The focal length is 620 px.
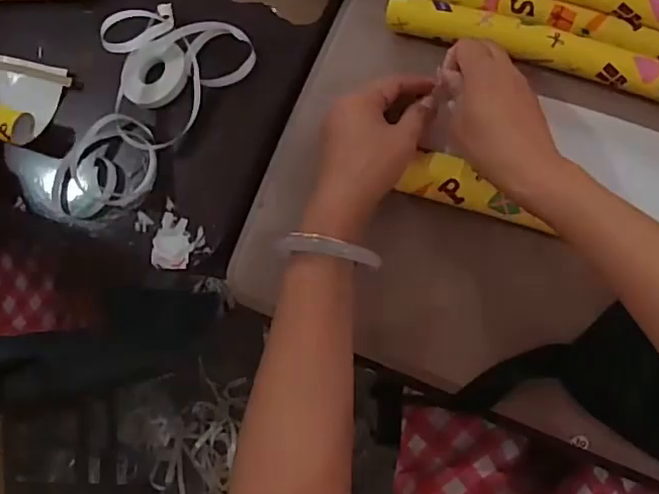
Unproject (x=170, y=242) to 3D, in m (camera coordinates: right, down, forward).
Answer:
(-0.125, -0.005, 0.481)

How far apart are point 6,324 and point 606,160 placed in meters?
0.642

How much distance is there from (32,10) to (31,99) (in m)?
0.127

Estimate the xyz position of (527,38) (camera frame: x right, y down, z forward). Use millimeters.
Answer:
(139, -153, 413)

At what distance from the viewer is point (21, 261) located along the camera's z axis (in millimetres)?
691

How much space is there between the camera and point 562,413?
1.297ft

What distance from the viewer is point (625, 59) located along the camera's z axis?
39.6 cm

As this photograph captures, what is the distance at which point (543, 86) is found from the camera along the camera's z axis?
17.27 inches

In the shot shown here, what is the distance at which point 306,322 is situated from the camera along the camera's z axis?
13.50 inches

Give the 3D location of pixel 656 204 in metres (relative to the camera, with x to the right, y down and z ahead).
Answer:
(0.231, -0.037, 0.399)

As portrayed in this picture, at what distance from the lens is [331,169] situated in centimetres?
37.8

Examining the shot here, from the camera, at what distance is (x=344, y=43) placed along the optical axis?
1.565 ft

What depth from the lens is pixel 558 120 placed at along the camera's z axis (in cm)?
43.4

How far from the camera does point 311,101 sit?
0.474 meters
